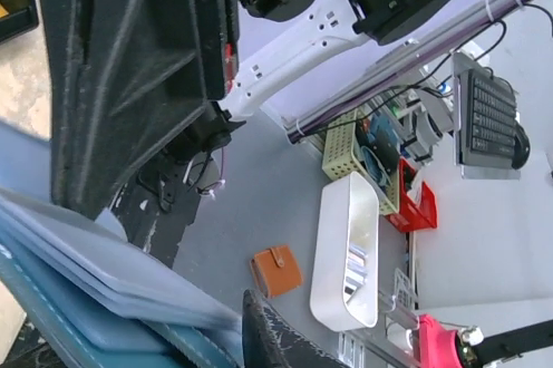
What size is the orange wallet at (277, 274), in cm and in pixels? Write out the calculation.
Real size: about 8.2 cm
Edges: (264, 249), (286, 292)
Size in the image = sqrt((286 - 264)^2 + (292 - 249)^2) = 48 px
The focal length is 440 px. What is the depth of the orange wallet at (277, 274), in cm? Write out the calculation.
Distance = focal length * real size / size in the image = 440 * 8.2 / 48 = 75.2 cm
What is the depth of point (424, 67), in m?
0.787
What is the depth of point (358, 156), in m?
1.018
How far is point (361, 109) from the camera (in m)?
1.040
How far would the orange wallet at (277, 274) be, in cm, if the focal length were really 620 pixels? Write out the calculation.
Distance = focal length * real size / size in the image = 620 * 8.2 / 48 = 105.9 cm
